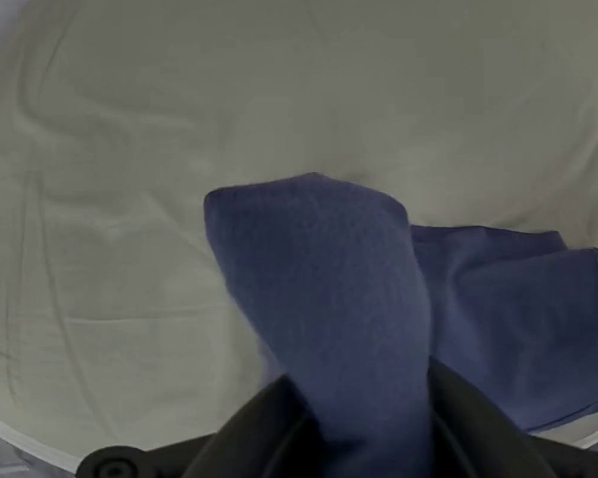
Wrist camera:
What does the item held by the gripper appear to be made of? Soft woven or knitted fabric
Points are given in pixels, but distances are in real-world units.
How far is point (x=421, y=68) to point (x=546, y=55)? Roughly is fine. roughly 17 centimeters
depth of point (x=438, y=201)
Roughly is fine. roughly 25 centimeters
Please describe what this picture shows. A dark gripper at the bottom edge of the view holds a piece of blue-purple cloth above a pale, slightly wrinkled surface.
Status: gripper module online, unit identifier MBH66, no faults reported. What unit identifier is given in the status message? MBH66
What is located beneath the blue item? A pale, slightly wrinkled surface is beneath the blue item.
